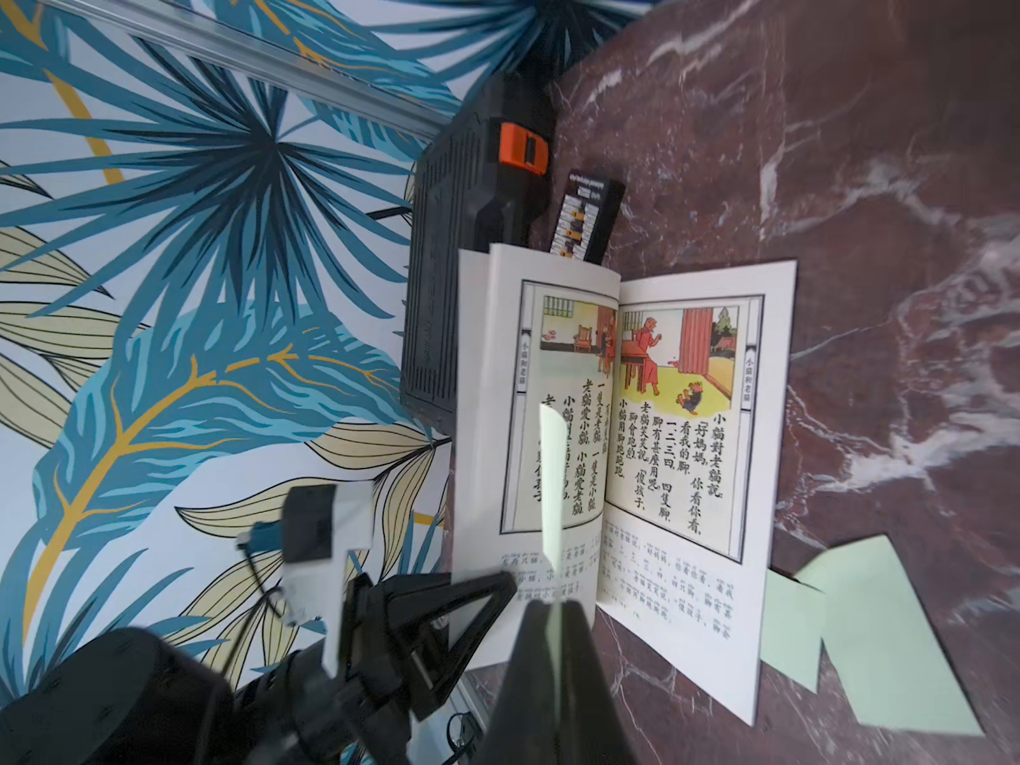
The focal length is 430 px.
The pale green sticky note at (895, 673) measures 2.0 inches across.
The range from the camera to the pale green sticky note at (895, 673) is 8.1 inches.
